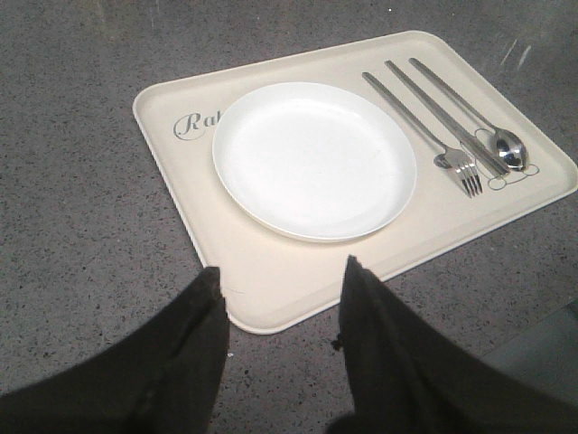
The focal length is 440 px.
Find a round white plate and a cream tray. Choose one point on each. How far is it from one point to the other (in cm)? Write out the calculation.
Round white plate: pixel (313, 158), depth ≈ 40.8 cm
Cream tray: pixel (271, 280), depth ≈ 33.4 cm
Gap across the image ≈ 10.5 cm
Depth gap = 40.8 - 33.4 = 7.4 cm
Straight-line distance = sqrt(gap across the image^2 + depth gap^2) = sqrt(10.5^2 + 7.4^2) = 12.8 cm
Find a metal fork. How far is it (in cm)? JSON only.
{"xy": [449, 156], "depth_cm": 42.9}
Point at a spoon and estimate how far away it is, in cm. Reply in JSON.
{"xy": [507, 147], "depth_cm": 44.8}
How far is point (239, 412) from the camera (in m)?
0.28
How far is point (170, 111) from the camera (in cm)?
42.2
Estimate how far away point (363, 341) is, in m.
0.10
